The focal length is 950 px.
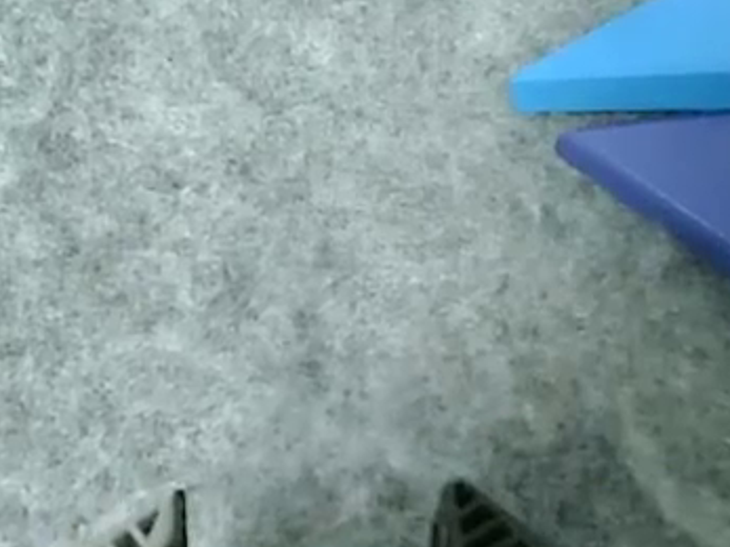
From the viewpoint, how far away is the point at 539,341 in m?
0.154

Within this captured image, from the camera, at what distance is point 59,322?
15.7 centimetres

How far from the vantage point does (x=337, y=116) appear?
0.161m

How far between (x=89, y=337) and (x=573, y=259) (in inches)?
3.14

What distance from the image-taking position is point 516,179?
0.159m

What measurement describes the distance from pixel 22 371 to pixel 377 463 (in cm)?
6.2

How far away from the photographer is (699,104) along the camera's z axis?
150 mm

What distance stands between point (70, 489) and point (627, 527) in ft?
0.291

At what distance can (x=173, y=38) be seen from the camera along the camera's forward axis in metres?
0.164

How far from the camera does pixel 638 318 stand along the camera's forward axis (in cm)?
15.4

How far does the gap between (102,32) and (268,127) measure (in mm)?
34

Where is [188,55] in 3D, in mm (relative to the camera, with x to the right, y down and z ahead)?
(-30, -37, 164)

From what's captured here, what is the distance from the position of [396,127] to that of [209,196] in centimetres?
3.3

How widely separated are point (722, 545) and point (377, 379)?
57mm

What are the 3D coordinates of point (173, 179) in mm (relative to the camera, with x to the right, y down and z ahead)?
(-32, -16, 161)

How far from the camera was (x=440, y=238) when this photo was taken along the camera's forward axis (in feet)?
0.517

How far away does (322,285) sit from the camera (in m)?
0.157

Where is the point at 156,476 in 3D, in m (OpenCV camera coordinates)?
(-0.034, 0.033, 0.153)
